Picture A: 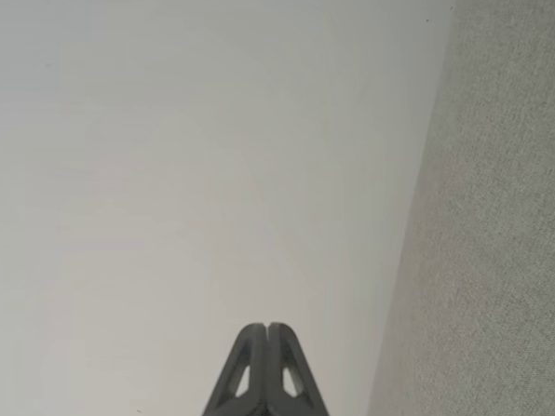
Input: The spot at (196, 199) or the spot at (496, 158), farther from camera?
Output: The spot at (196, 199).
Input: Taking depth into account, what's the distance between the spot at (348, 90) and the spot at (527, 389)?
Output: Roughly 43.4 centimetres.
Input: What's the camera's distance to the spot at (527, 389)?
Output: Roughly 19.3 centimetres.
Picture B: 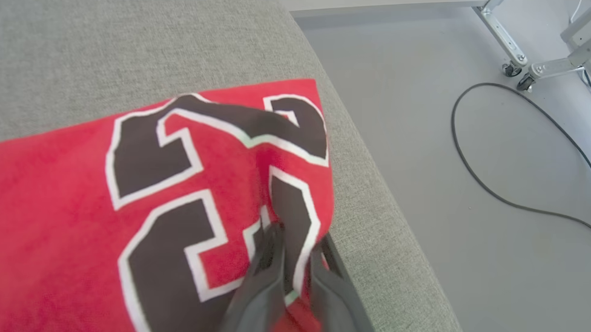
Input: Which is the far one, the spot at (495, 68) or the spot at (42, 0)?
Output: The spot at (495, 68).
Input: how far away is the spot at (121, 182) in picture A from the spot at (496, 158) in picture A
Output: Roughly 48.7 centimetres.
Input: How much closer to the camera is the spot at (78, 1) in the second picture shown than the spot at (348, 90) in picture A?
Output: 34.9 centimetres.
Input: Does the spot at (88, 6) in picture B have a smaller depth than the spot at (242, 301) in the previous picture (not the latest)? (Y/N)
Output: Y.
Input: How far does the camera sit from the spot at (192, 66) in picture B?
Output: Roughly 21.0 centimetres.
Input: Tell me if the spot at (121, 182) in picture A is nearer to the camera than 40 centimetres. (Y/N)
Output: N.
